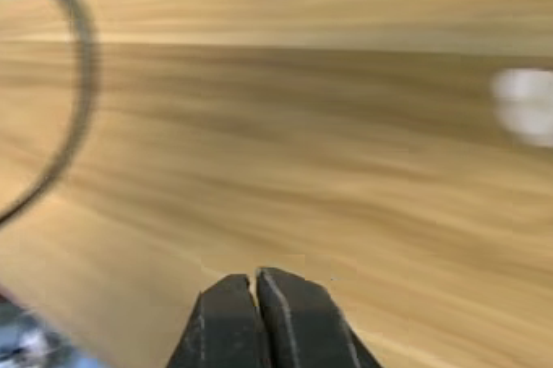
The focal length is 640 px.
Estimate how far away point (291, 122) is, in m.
0.36
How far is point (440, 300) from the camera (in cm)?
27.6
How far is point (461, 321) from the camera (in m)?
0.27
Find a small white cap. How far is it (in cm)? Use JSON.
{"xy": [548, 107], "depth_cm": 26.2}
